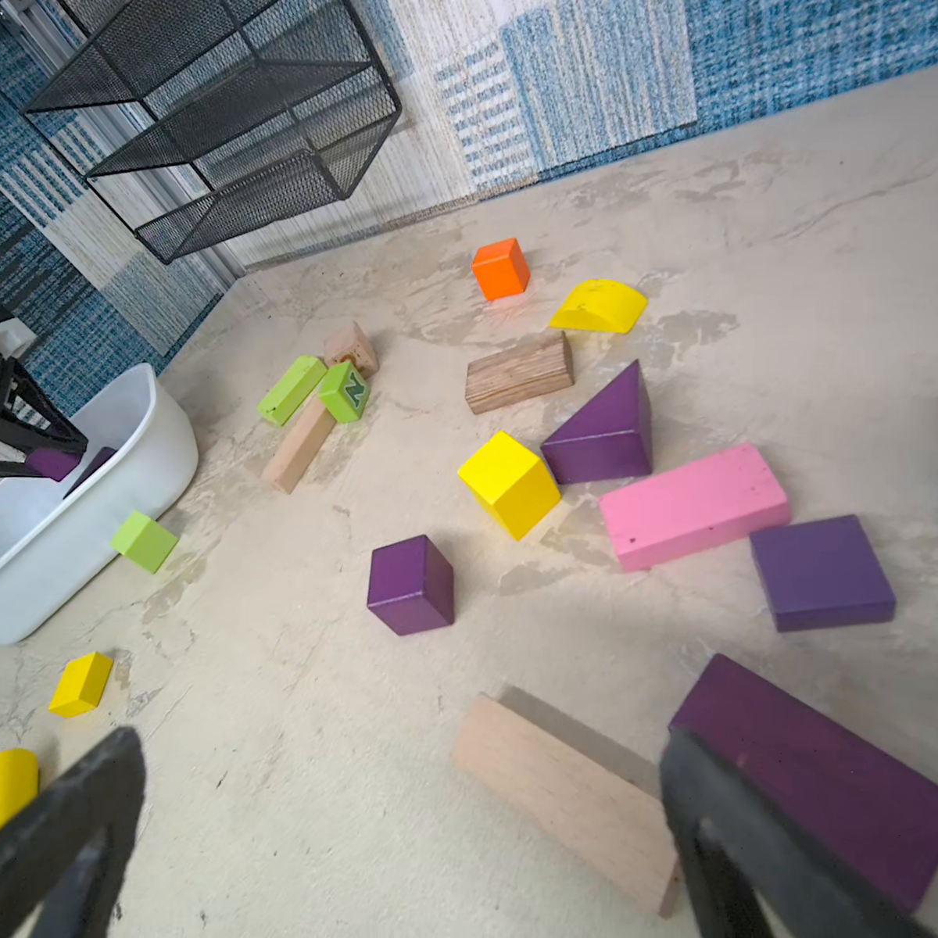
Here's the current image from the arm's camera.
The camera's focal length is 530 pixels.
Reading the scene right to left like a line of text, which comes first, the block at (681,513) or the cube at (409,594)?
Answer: the block
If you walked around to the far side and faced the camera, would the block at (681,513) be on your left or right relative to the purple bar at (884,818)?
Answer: right
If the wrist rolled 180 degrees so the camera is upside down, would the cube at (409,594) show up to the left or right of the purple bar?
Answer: right
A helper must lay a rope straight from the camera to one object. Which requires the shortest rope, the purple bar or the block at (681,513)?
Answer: the purple bar
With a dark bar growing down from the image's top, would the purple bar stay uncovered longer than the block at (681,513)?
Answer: yes
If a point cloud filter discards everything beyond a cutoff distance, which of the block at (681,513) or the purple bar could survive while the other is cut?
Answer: the purple bar
